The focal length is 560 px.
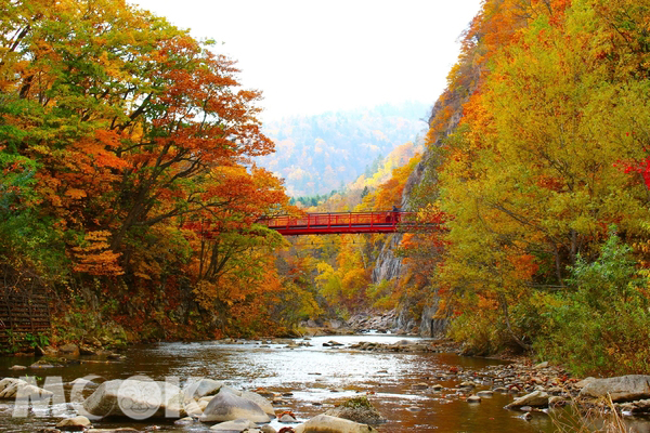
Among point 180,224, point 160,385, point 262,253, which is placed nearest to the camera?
point 160,385

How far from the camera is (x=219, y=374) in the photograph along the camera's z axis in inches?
416

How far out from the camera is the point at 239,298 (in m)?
25.7

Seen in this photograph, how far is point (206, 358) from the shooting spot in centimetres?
1373

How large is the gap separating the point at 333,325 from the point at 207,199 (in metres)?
31.5

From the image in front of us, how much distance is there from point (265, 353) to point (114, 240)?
6356mm

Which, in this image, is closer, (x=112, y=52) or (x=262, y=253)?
(x=112, y=52)

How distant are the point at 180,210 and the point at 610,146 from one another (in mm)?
13678

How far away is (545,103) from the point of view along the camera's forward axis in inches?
484

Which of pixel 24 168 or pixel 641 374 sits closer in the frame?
pixel 641 374

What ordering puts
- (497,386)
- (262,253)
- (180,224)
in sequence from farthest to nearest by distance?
(262,253) > (180,224) > (497,386)

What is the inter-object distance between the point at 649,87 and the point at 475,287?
231 inches

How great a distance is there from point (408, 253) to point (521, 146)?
1048 centimetres

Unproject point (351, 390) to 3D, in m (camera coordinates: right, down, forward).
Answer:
(0.41, 2.70, 8.66)

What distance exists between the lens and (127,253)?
19.8m

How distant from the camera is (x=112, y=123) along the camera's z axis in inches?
694

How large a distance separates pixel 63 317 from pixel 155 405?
10313 millimetres

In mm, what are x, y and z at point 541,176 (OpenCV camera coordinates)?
(4674, -855, 12047)

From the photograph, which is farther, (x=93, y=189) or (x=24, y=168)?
(x=93, y=189)

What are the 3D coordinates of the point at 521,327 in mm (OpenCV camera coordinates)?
(5024, 2837, 14234)

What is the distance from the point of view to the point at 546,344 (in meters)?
11.9

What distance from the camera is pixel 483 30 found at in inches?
1446

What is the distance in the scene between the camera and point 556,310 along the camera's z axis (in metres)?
10.0
